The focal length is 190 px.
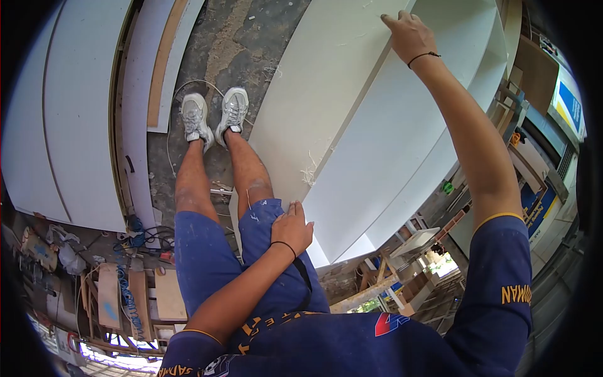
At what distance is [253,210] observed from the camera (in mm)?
462

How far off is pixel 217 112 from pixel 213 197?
0.503 metres

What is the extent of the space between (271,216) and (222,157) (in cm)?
57.4

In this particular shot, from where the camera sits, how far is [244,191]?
1.711 ft

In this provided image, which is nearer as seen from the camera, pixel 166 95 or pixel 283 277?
pixel 283 277

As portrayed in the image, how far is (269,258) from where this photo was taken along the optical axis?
1.163ft

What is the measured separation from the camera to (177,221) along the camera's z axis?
37.1 centimetres

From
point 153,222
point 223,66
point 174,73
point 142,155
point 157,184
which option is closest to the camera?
point 174,73

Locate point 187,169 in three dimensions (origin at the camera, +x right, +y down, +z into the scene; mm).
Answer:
(-322, -50, 506)

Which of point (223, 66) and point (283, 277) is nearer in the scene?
point (283, 277)

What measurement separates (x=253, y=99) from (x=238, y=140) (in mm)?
220

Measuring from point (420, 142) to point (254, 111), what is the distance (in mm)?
705

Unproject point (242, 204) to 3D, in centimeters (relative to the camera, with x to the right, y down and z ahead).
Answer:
(-14.7, 4.9, 51.3)

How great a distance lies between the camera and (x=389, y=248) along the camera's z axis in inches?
148.42

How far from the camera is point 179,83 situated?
575 mm

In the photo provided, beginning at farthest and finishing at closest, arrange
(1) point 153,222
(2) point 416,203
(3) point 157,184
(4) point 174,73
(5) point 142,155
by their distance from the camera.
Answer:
(2) point 416,203, (1) point 153,222, (3) point 157,184, (5) point 142,155, (4) point 174,73

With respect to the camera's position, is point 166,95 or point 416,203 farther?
point 416,203

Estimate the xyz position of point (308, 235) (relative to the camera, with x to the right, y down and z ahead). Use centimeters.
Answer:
(2.8, 11.1, 43.0)

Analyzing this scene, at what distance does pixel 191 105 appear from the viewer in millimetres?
598

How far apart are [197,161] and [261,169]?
21.6 cm

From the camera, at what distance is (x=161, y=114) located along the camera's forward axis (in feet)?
1.977

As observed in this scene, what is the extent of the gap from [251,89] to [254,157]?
1.074 ft

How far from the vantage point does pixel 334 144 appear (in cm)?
41.4
